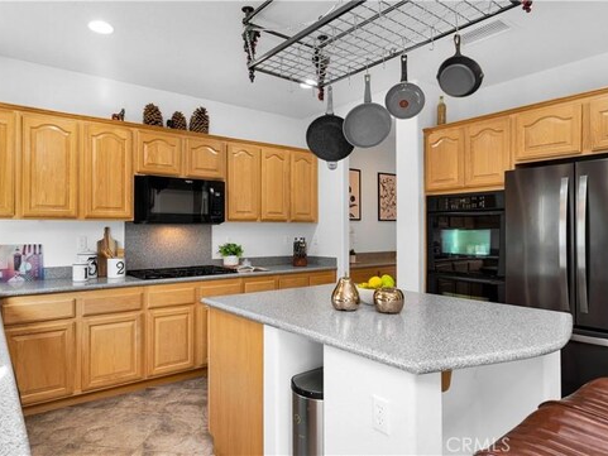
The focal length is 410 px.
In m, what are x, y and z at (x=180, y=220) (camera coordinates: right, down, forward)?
(-1.12, -0.07, 3.65)

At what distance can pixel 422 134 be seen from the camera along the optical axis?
3857mm

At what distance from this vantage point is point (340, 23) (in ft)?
8.29

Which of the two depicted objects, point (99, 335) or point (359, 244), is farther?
point (359, 244)

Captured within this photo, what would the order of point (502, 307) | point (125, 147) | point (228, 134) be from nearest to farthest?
point (502, 307)
point (125, 147)
point (228, 134)

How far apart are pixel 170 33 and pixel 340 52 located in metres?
1.18

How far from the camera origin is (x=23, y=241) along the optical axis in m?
3.13

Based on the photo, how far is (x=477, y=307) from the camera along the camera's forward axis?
2.10 m

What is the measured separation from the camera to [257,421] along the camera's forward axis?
6.21ft

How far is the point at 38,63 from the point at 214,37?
1.54 metres

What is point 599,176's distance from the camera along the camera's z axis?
2712mm

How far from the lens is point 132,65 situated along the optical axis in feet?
10.5

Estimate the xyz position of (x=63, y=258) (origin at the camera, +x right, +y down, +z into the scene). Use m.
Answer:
(-2.00, 0.25, 3.31)

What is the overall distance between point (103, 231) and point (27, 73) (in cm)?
138

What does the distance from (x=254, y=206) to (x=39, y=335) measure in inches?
86.0

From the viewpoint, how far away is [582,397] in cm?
154

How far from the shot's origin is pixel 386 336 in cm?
151

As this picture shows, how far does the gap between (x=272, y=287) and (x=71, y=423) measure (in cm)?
195

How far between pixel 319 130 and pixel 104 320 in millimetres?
2099

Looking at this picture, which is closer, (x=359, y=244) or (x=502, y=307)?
(x=502, y=307)

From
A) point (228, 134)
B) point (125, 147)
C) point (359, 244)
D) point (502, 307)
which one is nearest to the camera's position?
point (502, 307)

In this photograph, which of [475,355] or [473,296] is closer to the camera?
[475,355]

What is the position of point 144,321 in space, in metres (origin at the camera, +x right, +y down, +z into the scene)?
(-1.26, 0.74, 3.19)
